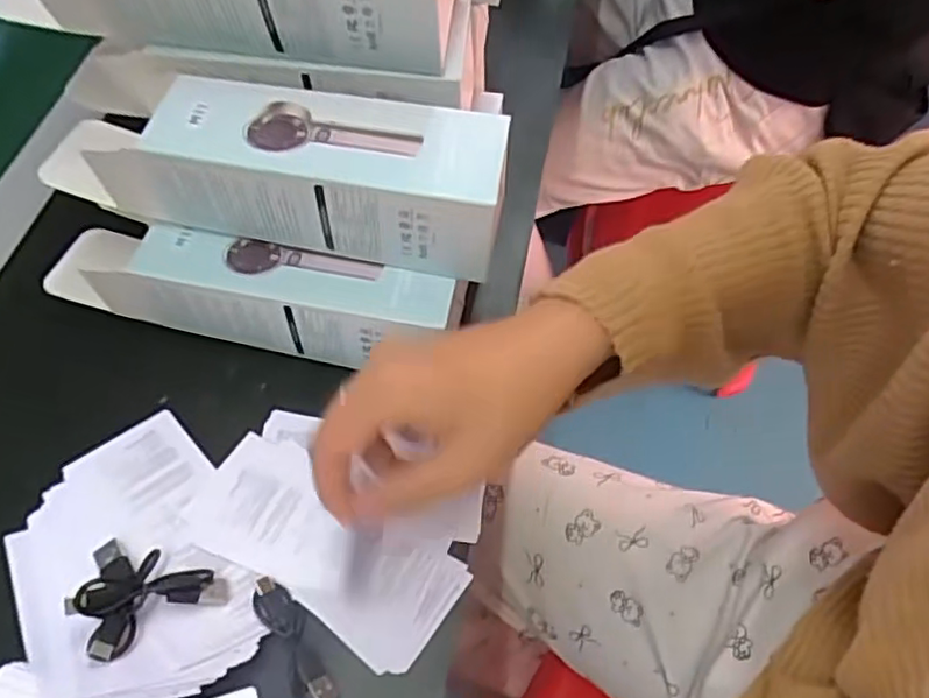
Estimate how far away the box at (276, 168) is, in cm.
35.3
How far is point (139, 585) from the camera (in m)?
0.316
